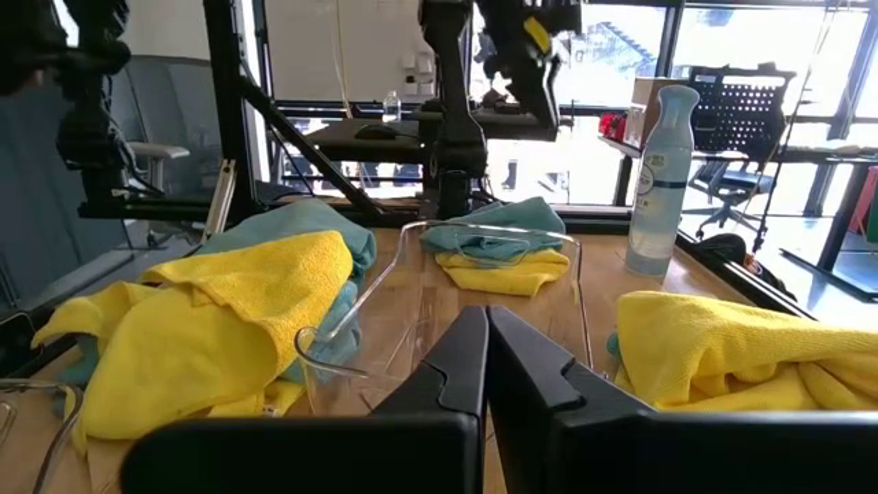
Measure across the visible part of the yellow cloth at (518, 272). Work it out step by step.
Physical size ≈ 15.4 cm
Edge pixels: (451, 275), (566, 271)
Apparent size = sqrt((566 - 451)^2 + (275 - 271)^2) = 115 px
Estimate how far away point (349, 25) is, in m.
3.169
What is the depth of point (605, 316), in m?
0.499
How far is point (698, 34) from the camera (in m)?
3.426
